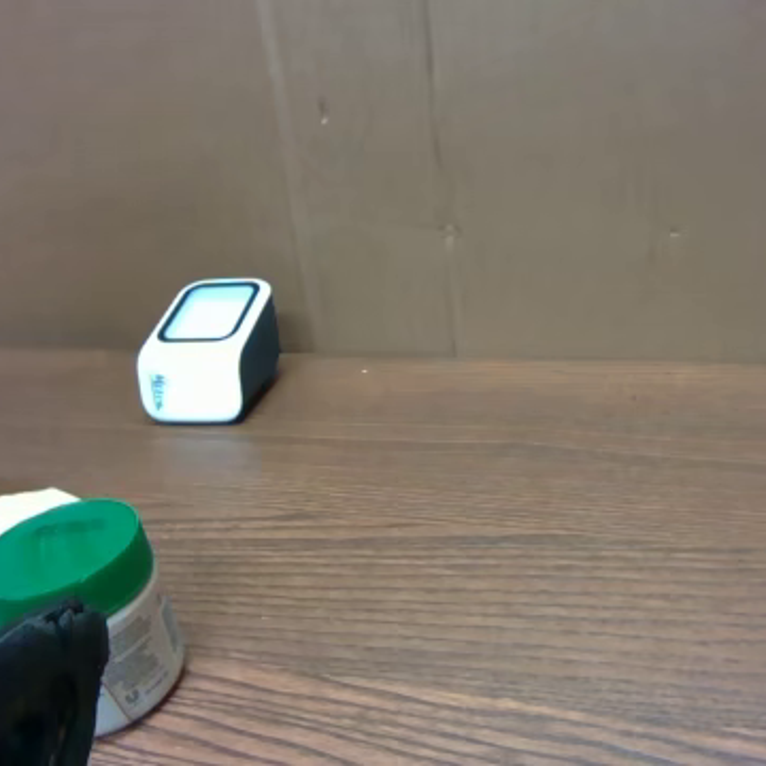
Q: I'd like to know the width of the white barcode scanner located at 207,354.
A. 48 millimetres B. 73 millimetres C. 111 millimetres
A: C.
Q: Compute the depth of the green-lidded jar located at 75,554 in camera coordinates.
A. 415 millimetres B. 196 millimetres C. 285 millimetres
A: C.
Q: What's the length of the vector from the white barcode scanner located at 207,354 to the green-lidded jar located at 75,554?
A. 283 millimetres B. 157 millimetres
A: A.
